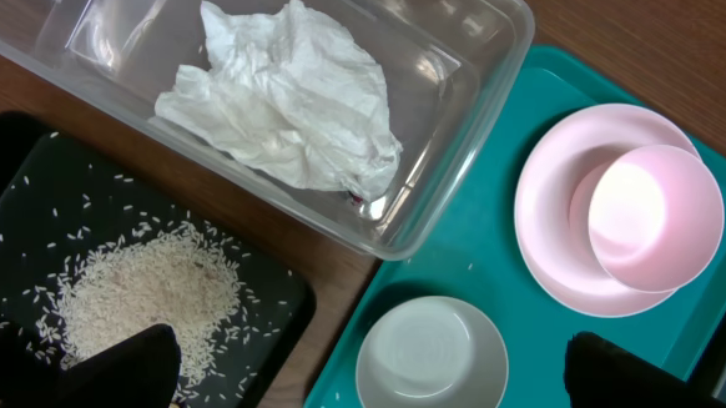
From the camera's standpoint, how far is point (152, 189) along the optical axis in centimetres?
33.5

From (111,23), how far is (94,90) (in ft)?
0.183

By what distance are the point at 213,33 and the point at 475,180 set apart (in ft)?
0.809

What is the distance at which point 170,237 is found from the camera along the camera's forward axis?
1.103 ft

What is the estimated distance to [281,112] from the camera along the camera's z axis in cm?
29.0

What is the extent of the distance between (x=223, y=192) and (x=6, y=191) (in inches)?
6.57

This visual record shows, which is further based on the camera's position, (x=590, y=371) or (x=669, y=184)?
(x=669, y=184)

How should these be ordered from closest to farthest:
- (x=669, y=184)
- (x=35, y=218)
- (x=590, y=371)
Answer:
1. (x=590, y=371)
2. (x=35, y=218)
3. (x=669, y=184)

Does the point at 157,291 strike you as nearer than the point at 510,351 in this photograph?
Yes

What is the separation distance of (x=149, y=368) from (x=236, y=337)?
279 millimetres

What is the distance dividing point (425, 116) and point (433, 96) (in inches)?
0.73

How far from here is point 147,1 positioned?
1.079ft

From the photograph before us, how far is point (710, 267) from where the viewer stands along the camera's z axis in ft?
1.238

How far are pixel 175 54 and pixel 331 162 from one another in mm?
170

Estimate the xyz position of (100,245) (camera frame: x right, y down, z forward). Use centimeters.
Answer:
(-21.3, 3.3, 33.2)

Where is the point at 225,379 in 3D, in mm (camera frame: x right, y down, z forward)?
(-117, 149, 345)

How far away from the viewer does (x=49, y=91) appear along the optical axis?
1.080 feet

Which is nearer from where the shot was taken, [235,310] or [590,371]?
[590,371]

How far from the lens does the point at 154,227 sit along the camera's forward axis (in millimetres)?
335

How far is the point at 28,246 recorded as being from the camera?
32.8 cm

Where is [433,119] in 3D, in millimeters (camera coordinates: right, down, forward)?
(61, -74, 350)

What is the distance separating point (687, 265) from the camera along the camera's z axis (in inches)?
13.75

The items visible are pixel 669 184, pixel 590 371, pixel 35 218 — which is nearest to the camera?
pixel 590 371
